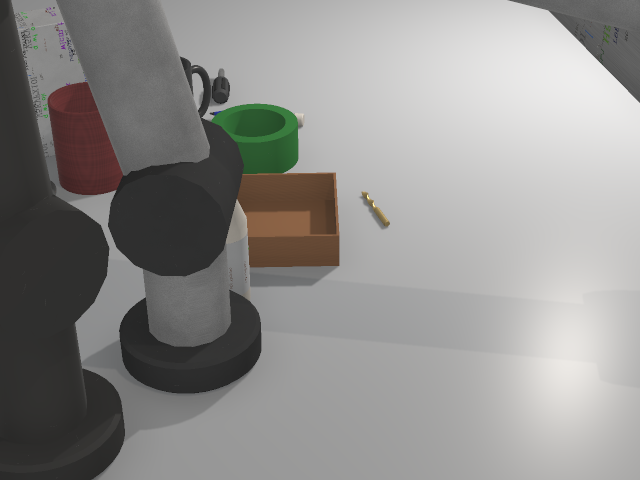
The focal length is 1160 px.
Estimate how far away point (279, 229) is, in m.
1.276
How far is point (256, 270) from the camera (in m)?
1.213
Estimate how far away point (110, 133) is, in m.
0.949
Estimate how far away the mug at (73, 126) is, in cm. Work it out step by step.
Actual span ≈ 13.3 cm
Endpoints: (61, 87), (96, 194)
Span in pixels = √((96 - 61)² + (194 - 87)²) = 113 px
Distance from the camera = focal length · actual span / span in pixels = 1160 · 13.3 / 113 = 136.5 cm
